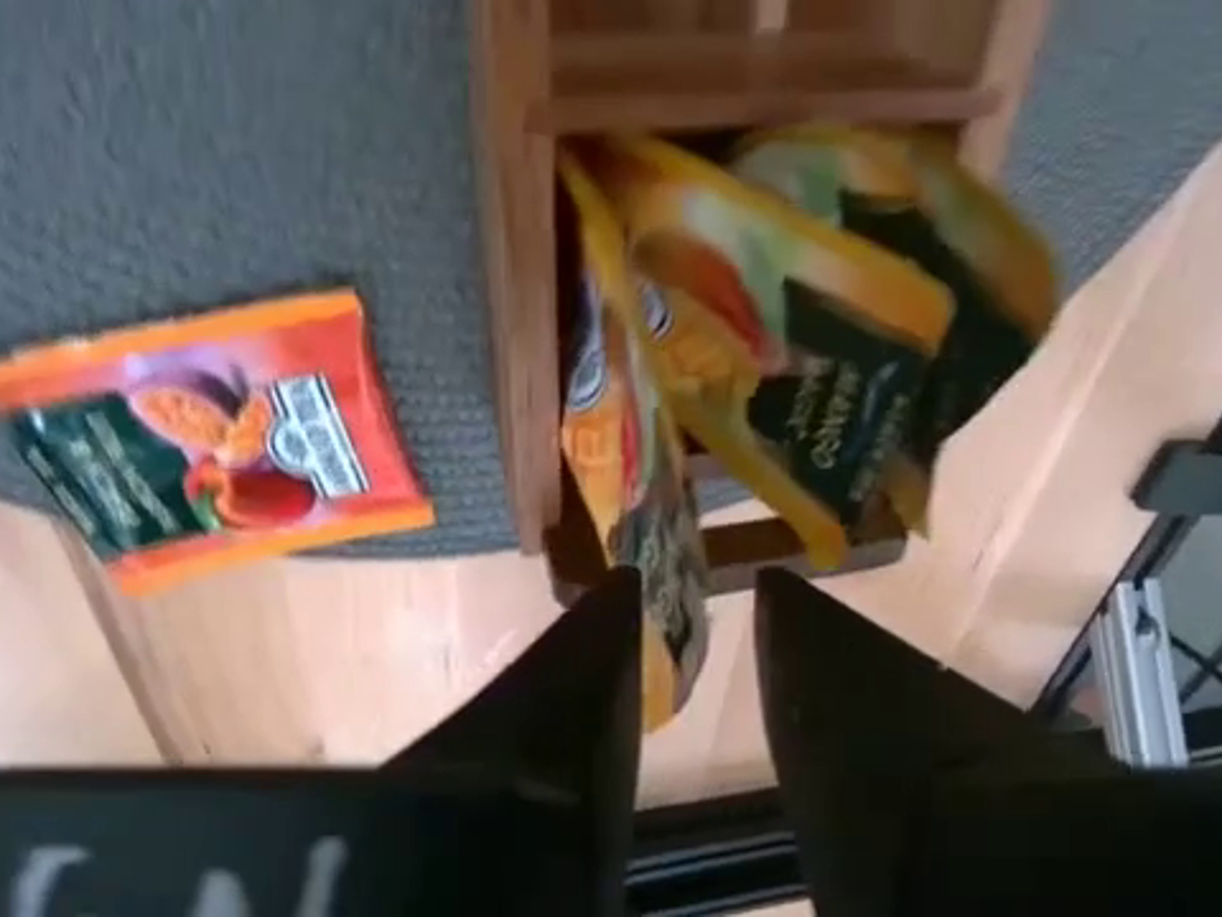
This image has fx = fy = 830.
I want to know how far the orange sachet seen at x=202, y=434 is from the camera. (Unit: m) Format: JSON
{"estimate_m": 0.176}
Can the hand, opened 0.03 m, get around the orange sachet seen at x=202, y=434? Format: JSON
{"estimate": false}
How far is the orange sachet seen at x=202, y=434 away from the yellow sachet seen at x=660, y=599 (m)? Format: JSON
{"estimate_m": 0.117}
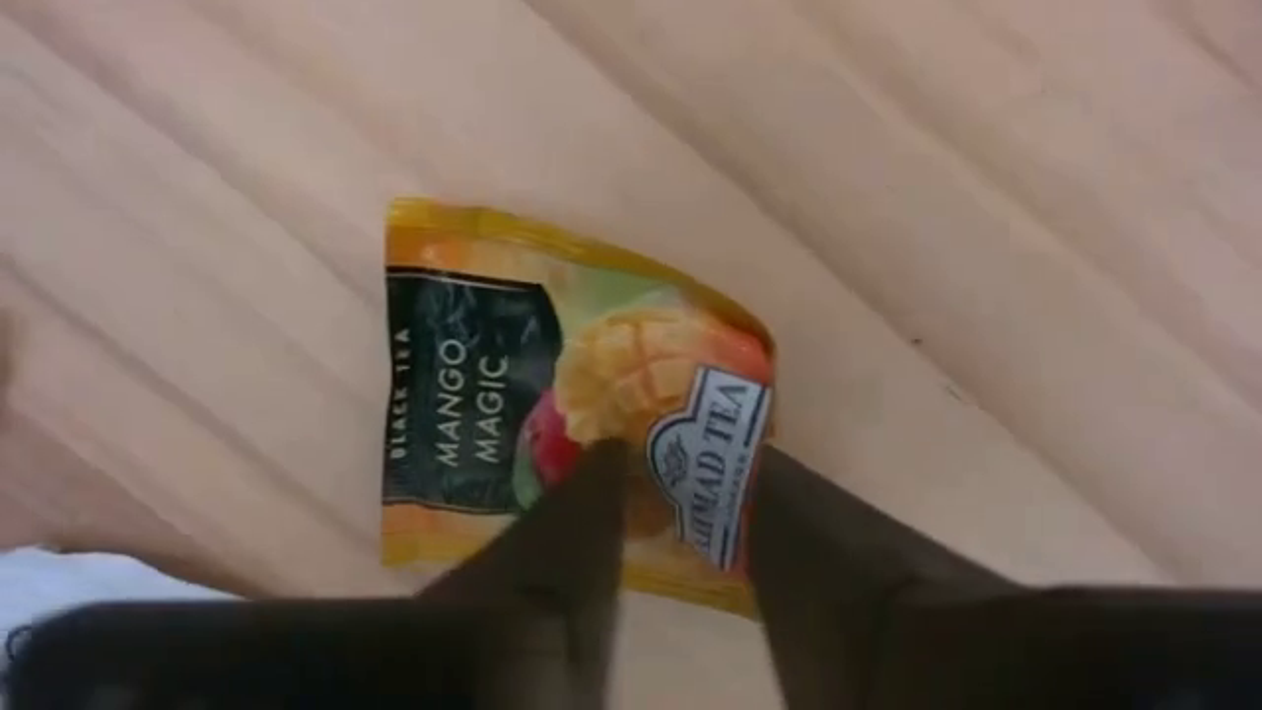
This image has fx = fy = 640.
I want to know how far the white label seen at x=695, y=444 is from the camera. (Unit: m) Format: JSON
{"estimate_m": 0.092}
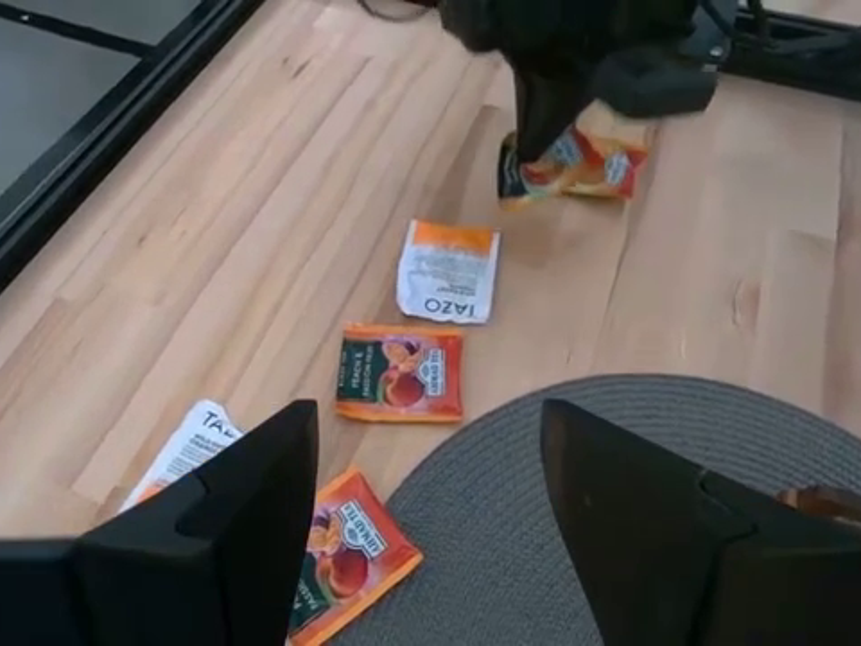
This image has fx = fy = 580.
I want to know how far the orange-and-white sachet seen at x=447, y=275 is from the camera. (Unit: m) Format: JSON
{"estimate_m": 0.392}
